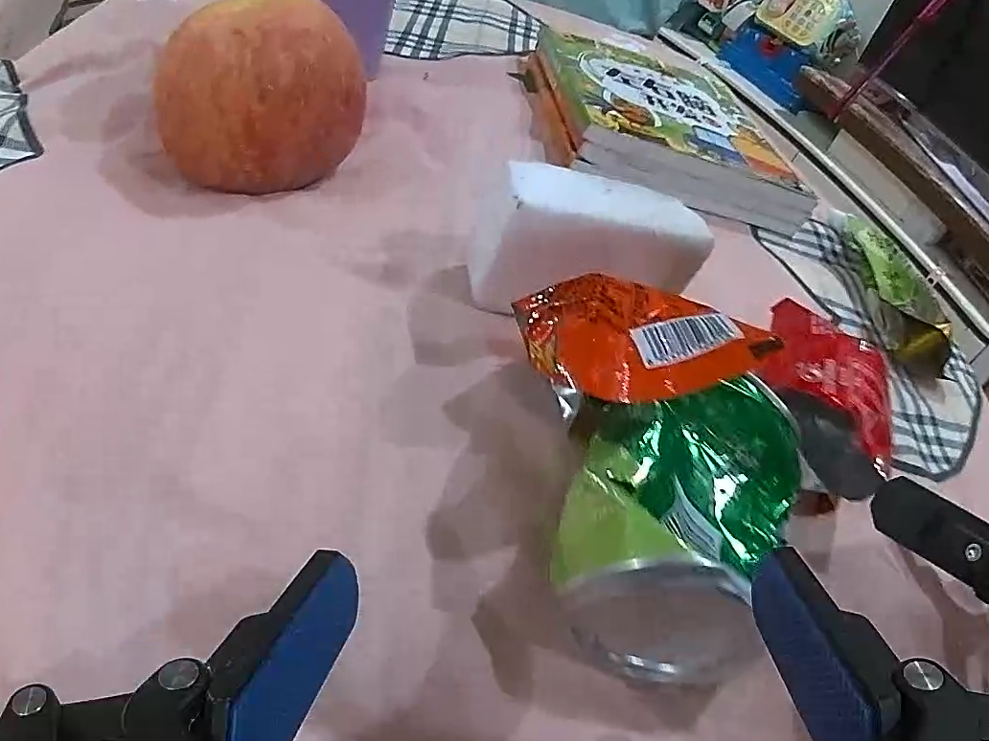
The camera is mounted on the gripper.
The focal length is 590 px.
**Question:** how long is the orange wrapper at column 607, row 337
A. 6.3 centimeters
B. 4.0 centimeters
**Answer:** A

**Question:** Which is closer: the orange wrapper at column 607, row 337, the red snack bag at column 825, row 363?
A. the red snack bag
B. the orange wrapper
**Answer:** B

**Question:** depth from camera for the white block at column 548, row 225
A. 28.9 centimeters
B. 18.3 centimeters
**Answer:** B

